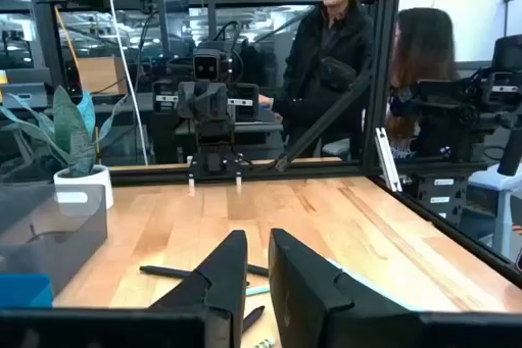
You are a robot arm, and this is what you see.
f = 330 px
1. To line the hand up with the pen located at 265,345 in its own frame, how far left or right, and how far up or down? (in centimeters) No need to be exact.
You'd move 2 cm to the right and 19 cm down.
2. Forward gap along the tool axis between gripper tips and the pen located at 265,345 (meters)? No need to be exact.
About 0.14 m along the axis.
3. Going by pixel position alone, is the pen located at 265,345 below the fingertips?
Yes.
